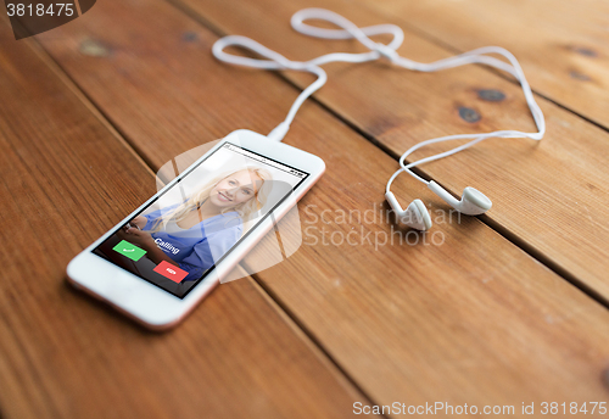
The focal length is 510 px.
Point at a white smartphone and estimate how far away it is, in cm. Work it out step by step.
Location: (194, 228)
Edge pixels: (101, 299), (301, 150)
Span in pixels = √((301 - 101)² + (299 - 150)²) = 249 px
Real span ≈ 11.2 cm
Depth = focal length · real span / span in pixels = 510 · 11.2 / 249 = 22.9 cm
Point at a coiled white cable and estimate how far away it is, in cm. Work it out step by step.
Location: (378, 55)
Edge pixels: (217, 40), (541, 111)
Span in pixels = √((541 - 217)² + (111 - 40)²) = 332 px
Real span ≈ 22.2 cm
Depth = focal length · real span / span in pixels = 510 · 22.2 / 332 = 34.1 cm
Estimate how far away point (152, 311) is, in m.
0.204
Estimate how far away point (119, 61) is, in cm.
33.4
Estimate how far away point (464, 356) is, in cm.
20.1
